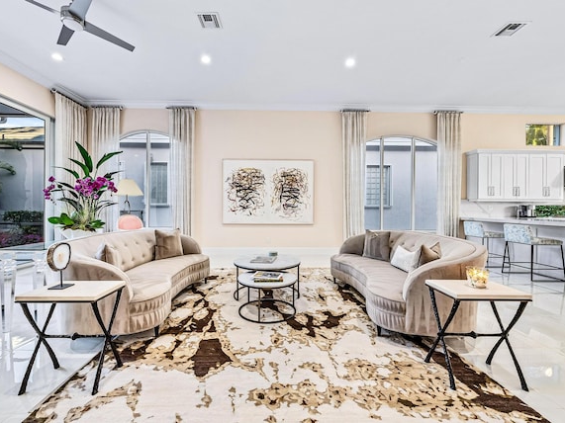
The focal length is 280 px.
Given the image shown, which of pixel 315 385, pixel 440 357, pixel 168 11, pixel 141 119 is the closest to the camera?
pixel 315 385

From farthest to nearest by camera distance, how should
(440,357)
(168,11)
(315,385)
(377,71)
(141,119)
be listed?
(141,119) > (377,71) > (168,11) > (440,357) > (315,385)

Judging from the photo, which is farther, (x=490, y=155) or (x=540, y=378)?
(x=490, y=155)

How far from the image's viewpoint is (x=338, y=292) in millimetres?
3880

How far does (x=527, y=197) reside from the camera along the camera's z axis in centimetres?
643

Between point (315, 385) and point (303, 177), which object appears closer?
point (315, 385)

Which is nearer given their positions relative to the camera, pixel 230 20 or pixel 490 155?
pixel 230 20

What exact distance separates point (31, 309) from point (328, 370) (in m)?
3.26

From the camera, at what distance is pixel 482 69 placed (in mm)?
4815

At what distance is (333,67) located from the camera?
183 inches

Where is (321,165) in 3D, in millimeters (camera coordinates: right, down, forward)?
(854, -1034, 6460)

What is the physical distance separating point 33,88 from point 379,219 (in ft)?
24.2

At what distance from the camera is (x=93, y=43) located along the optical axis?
3.88 metres

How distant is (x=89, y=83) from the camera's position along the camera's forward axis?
5170 mm

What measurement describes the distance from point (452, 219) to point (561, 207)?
2.64 metres

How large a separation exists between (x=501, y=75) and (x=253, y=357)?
5.98 m

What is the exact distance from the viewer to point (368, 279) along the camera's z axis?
10.0 ft

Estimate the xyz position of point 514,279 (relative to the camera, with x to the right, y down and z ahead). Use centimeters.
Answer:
(373, 110, 477)

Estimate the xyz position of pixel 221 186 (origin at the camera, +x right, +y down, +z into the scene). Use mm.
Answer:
(-1383, -561, 6311)

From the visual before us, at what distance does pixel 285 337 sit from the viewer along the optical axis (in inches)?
101

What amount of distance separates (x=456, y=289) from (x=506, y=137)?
657 centimetres

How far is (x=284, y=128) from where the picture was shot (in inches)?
252

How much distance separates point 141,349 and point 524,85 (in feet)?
24.1
